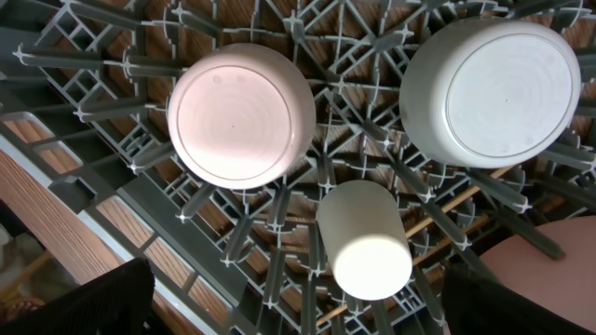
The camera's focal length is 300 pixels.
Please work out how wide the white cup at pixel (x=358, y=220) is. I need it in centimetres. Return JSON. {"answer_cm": 6.0}
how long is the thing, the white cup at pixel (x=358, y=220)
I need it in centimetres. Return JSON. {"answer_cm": 9.9}
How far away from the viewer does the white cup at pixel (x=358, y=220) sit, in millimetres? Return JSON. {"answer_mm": 225}
